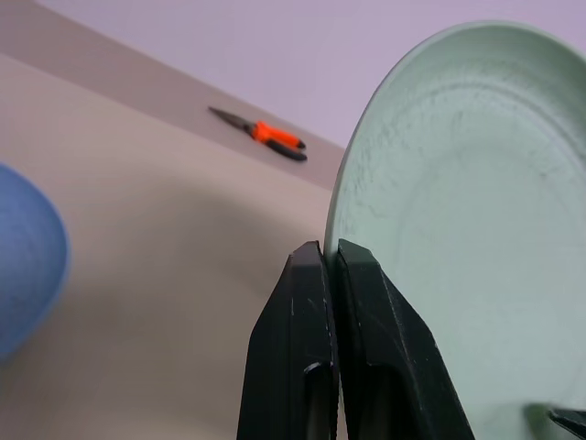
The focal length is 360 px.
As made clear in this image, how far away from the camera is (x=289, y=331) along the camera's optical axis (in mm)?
65

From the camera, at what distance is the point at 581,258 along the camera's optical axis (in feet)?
0.54

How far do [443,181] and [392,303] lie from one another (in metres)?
0.09

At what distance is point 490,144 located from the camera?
15.4cm

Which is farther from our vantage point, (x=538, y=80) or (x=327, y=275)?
(x=538, y=80)

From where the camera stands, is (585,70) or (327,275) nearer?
(327,275)

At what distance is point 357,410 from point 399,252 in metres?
0.07

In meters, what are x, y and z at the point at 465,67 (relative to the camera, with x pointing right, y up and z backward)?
(0.069, 0.061, -0.142)

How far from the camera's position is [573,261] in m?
0.16

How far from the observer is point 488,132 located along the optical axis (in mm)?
154

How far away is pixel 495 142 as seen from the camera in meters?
0.15

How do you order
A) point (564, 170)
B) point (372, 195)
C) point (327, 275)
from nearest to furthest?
point (327, 275) < point (372, 195) < point (564, 170)

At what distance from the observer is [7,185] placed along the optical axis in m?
0.24

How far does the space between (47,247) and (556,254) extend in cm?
28.0

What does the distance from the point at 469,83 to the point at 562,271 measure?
93 millimetres

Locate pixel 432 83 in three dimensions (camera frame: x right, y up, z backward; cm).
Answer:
(5.3, 5.2, -13.7)

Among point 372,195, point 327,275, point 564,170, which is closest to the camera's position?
point 327,275

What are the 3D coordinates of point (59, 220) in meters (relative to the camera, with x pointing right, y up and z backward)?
(-0.155, 0.001, -0.237)

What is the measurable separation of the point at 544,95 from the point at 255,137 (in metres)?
0.41

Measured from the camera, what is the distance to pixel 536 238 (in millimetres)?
156

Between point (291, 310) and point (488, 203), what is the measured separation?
0.380 feet

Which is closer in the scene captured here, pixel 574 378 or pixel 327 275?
pixel 327 275

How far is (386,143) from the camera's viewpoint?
0.419 feet
